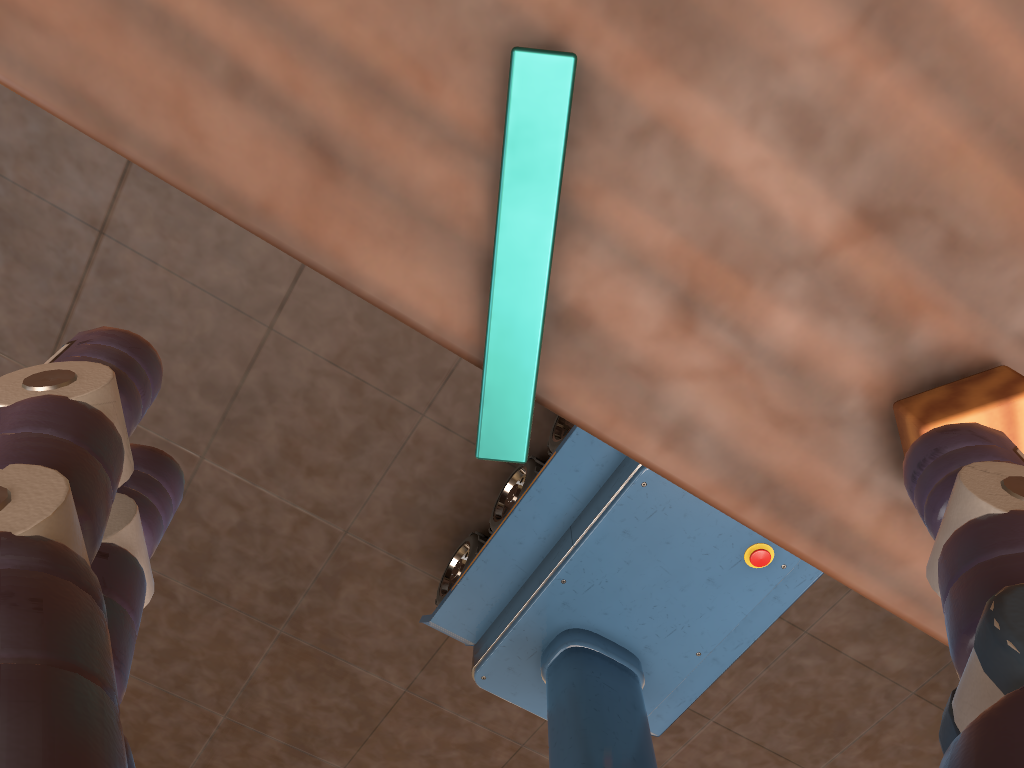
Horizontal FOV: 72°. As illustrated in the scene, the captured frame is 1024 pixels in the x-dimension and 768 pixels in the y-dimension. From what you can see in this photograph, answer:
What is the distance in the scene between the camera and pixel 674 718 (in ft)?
4.432

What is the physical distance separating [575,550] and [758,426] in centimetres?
84.1

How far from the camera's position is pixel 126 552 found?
10.5 cm

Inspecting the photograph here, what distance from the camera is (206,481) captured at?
4.598 ft

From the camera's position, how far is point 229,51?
0.263 meters

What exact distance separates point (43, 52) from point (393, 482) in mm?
1173

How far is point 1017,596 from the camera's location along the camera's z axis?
0.255 ft

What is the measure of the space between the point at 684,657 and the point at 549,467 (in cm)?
41.5

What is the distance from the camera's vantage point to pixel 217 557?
4.846 feet

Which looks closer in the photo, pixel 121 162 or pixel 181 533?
pixel 121 162

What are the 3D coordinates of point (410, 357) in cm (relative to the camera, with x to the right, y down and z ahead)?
(-18.7, -4.9, 128.3)

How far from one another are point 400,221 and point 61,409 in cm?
20.9

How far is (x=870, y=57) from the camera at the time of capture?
25.9 cm

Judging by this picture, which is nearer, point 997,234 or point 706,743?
point 997,234

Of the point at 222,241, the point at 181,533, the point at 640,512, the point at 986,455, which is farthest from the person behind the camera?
the point at 181,533

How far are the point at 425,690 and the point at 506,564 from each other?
1.950 ft

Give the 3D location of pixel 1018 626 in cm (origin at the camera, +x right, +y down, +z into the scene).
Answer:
(5.3, 2.6, 7.3)

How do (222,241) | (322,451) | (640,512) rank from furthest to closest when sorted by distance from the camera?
(322,451) > (222,241) > (640,512)

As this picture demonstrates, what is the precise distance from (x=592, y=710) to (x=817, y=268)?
917 millimetres

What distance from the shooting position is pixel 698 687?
4.329ft

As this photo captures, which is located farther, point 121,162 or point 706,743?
point 706,743

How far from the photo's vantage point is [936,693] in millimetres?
1582

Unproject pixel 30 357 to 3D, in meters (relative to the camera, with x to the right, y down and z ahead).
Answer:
(-0.898, -0.049, 1.301)
